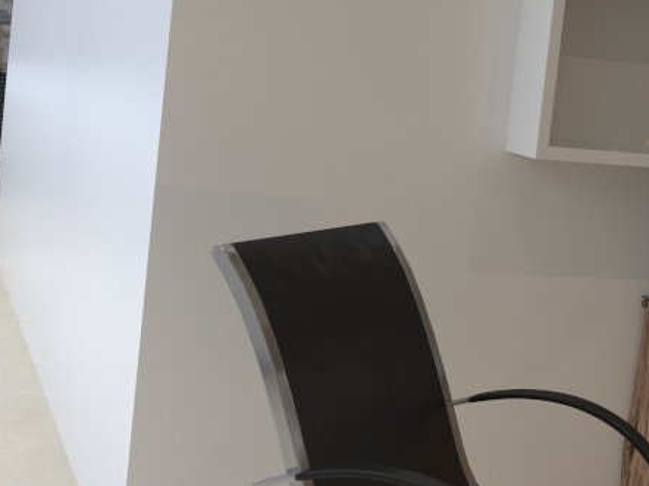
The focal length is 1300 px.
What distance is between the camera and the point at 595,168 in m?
3.40

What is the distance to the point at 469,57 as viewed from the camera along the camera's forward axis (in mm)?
3232

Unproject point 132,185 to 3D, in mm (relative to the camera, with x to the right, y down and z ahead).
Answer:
(-483, -146, 3316)

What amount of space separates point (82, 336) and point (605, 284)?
1.55m

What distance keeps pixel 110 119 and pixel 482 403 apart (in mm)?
1301

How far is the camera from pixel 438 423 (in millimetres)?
2844

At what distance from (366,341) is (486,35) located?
3.15ft

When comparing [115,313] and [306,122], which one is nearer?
[306,122]

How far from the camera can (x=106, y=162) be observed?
373 centimetres

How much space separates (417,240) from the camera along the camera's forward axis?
3281 mm

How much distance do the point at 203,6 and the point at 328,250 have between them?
27.4 inches

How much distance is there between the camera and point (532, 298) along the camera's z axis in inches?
134

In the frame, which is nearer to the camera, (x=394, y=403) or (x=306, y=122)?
(x=394, y=403)

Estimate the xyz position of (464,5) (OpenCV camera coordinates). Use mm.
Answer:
(350, -593, 3202)

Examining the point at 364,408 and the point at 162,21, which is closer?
the point at 364,408

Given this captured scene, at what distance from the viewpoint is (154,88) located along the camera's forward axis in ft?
10.2

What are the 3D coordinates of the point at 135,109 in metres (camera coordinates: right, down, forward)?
(-0.48, -0.34, 3.34)

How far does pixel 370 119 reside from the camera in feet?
10.4

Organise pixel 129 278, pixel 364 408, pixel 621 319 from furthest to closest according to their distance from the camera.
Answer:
pixel 621 319, pixel 129 278, pixel 364 408

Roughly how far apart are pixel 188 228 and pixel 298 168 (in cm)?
30

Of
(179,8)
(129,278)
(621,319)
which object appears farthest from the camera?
(621,319)

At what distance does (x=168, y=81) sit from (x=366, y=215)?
596mm

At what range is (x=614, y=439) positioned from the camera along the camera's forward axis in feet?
11.7
